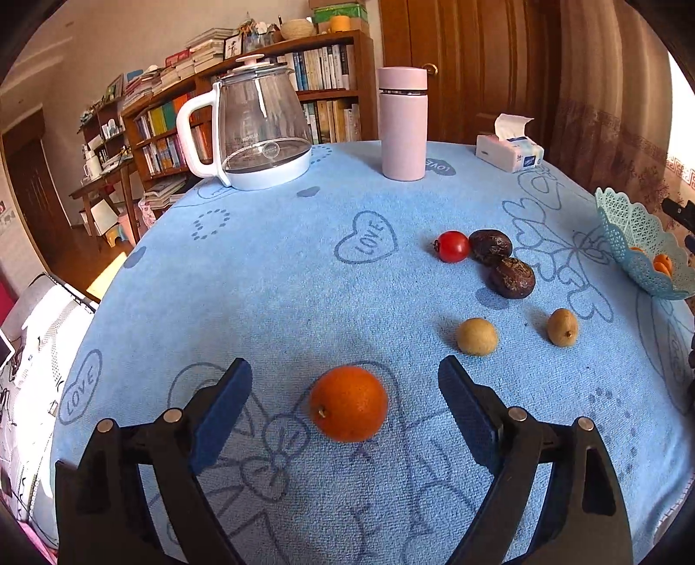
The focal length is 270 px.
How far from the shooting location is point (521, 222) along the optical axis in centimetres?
26.5

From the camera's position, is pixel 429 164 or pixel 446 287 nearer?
pixel 446 287

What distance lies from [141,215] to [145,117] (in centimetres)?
80.0

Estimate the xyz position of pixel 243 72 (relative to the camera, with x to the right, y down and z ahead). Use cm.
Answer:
(-13.6, -28.8, 25.4)

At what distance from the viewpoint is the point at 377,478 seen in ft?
0.357

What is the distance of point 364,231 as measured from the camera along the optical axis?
0.262m

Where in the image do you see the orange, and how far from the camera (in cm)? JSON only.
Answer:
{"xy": [348, 403], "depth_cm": 11.3}

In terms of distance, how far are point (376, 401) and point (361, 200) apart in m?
0.245

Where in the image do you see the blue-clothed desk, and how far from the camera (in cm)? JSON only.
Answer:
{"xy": [278, 304], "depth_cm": 20.0}

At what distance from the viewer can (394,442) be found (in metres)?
0.124

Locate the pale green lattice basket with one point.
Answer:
(630, 243)

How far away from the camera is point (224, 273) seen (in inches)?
8.94

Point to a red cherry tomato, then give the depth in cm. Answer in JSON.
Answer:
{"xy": [452, 247], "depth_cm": 21.2}

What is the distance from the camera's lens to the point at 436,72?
84.7 centimetres

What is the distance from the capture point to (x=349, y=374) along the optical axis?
4.99 inches

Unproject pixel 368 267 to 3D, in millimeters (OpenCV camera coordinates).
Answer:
(20, -17, 225)

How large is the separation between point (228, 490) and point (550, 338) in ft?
0.775

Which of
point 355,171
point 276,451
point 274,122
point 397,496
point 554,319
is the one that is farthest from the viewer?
point 355,171

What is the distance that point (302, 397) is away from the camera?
0.147m

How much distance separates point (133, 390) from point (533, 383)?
28.0 centimetres

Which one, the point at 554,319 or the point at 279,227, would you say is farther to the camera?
the point at 279,227
